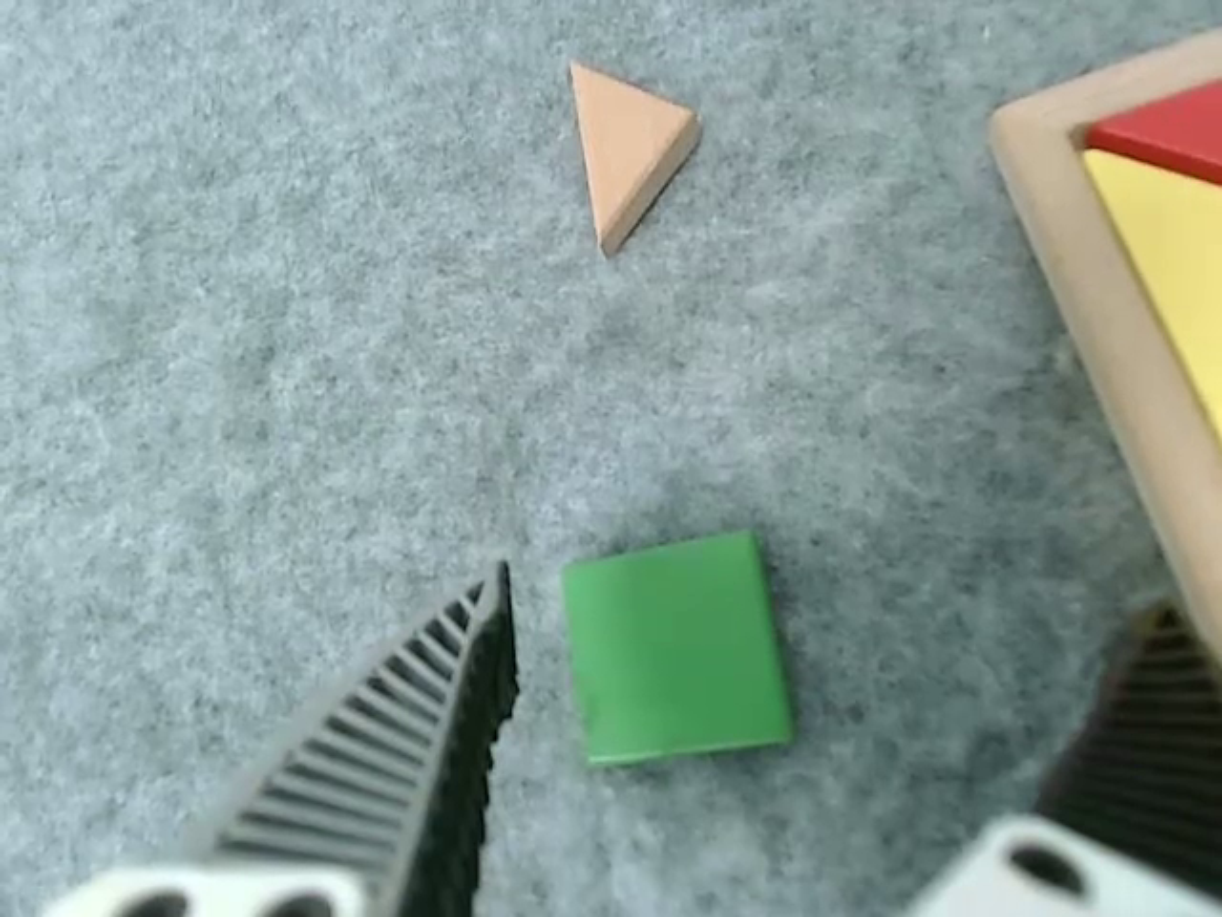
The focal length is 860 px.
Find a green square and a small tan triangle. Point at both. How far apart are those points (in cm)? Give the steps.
Green square: at (678, 650), depth: about 14.5 cm
Small tan triangle: at (629, 138), depth: about 17.7 cm
Offset in the image plane: about 9.9 cm
Depth offset = 17.7 - 14.5 = 3.2 cm
Total distance = sqrt(offset in the image plane^2 + depth offset^2) = sqrt(9.9^2 + 3.2^2) = 10.4 cm
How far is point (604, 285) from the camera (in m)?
0.18
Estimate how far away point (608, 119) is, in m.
0.18
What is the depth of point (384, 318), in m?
0.19
